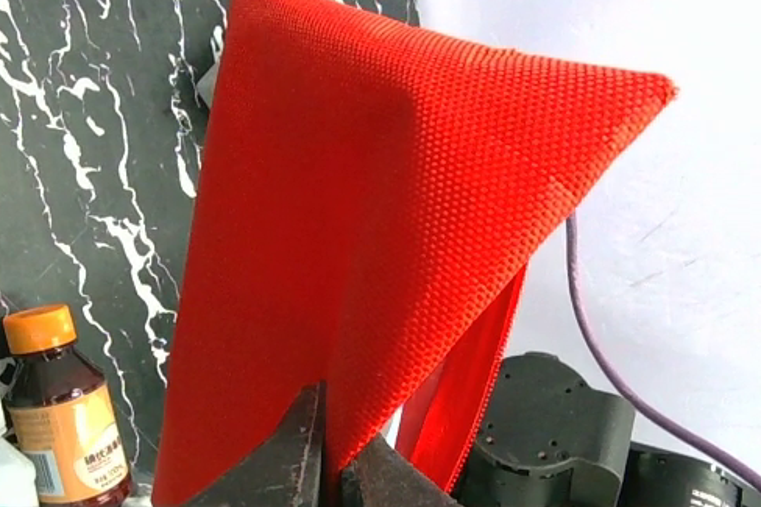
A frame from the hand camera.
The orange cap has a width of two centimetres.
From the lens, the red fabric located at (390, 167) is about ten centimetres away.
